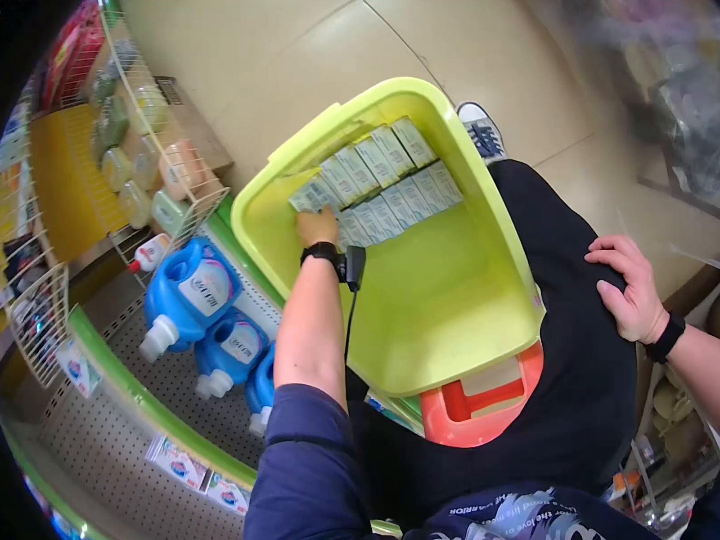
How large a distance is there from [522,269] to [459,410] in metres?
0.614

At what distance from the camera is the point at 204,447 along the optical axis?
0.335 metres

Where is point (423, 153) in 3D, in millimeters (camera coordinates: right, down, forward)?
(108, -210, 454)

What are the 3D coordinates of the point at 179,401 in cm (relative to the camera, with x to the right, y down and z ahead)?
(-54.4, 36.4, 61.2)

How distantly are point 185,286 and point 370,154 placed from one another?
1.445 ft

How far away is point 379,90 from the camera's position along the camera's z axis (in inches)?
11.45

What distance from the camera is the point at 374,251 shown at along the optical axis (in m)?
0.748

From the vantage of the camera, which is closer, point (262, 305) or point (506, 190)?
point (506, 190)

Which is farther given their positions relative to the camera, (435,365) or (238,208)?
(435,365)

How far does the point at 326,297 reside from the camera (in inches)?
14.46

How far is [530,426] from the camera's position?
265mm

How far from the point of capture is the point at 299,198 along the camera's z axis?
0.529m

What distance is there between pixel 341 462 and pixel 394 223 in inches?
18.97

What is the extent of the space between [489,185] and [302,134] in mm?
259

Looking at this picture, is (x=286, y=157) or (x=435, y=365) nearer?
(x=286, y=157)

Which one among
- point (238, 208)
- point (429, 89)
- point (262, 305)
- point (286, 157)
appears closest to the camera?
point (429, 89)

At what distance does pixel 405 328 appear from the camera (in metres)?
0.660

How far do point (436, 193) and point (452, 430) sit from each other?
479 millimetres

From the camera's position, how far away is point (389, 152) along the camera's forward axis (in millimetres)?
464

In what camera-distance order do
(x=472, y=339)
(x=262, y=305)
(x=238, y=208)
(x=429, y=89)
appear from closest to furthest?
(x=429, y=89) < (x=238, y=208) < (x=472, y=339) < (x=262, y=305)

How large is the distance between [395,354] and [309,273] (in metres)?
0.340

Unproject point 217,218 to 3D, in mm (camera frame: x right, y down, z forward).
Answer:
(-343, -124, 592)

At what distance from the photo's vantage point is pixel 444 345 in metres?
0.554
